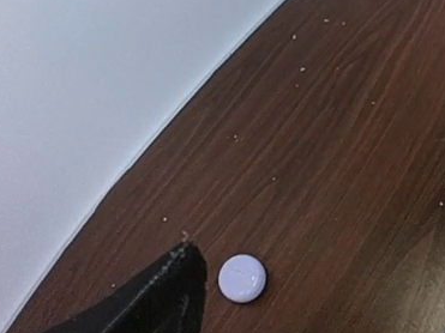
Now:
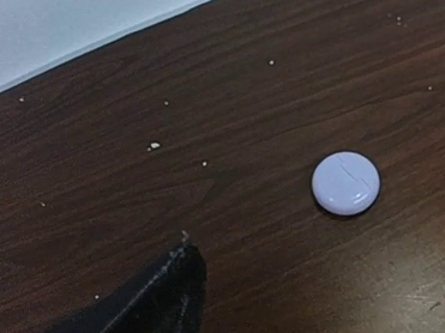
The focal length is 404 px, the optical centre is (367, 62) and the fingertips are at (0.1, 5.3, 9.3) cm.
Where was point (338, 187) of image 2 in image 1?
[237, 284]
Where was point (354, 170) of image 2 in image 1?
[243, 268]
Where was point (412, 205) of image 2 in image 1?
[293, 270]
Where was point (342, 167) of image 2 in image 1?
[234, 269]
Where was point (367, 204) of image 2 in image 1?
[263, 285]
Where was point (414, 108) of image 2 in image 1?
[268, 200]
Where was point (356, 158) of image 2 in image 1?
[241, 258]
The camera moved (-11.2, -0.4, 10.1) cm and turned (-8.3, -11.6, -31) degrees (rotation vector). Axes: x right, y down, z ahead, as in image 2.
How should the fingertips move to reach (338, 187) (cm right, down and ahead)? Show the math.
In image 1: (237, 284)
Lens distortion: too large to triangulate
Estimated depth: about 27.8 cm
Right of the camera: about -2.0 cm
Down from the camera: about 8.9 cm
From the fingertips = (right, down, depth) - fingertips = (-2.0, 8.9, 27.8) - (0.1, 5.3, 9.3) = (-2.1, 3.6, 18.5) cm
Between the fingers? no
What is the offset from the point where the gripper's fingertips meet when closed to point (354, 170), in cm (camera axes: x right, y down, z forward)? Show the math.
In image 1: (243, 268)
Lens distortion: too large to triangulate
Estimated depth: about 28.6 cm
Right of the camera: about -0.9 cm
Down from the camera: about 7.8 cm
From the fingertips = (right, down, depth) - fingertips = (-0.9, 7.8, 28.6) - (0.1, 5.3, 9.3) = (-1.0, 2.5, 19.3) cm
Between the fingers? no
